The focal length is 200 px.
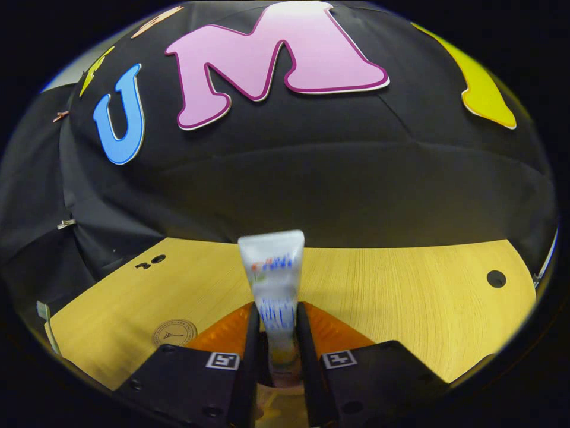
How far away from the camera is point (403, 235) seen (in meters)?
0.31

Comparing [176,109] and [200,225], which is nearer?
[176,109]

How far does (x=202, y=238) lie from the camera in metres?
0.53

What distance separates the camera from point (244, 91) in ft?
0.78

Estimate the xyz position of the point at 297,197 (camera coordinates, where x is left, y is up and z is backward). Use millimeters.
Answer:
(-23, 35, -342)

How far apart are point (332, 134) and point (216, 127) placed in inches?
7.82

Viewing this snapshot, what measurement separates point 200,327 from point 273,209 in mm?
279

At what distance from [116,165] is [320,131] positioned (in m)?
0.62

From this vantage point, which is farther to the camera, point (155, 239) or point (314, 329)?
point (155, 239)

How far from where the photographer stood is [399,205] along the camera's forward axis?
0.29 m

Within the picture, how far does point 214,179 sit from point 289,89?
0.24 m

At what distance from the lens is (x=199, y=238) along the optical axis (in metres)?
0.54

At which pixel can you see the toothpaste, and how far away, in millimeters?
(274, 286), 113 millimeters

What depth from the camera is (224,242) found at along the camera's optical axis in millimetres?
508

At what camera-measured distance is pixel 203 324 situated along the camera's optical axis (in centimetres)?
23.0

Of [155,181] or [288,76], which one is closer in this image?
[288,76]

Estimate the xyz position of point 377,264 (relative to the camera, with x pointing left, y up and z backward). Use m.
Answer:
(-0.166, -0.100, -0.299)

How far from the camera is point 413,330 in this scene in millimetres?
150
